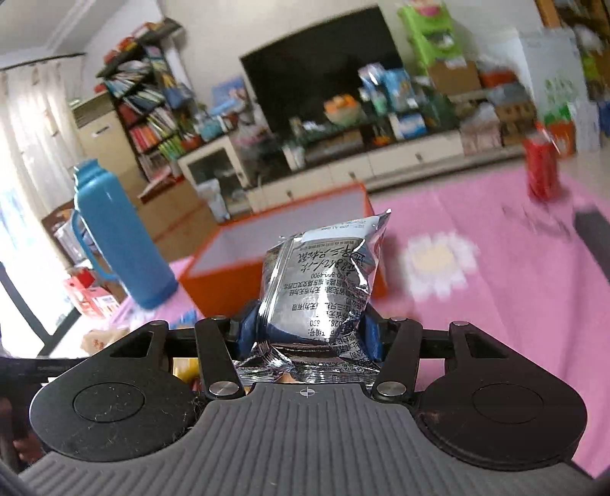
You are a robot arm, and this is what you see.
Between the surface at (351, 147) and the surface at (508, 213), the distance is 1.341 m.
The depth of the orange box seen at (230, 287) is 0.380 m.
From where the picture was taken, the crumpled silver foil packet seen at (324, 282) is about 0.118 m away.
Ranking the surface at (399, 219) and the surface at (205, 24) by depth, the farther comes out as the surface at (205, 24).
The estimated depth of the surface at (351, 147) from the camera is 1.629 m.
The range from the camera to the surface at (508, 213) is 0.387 m.
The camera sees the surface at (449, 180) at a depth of 1.473 m.
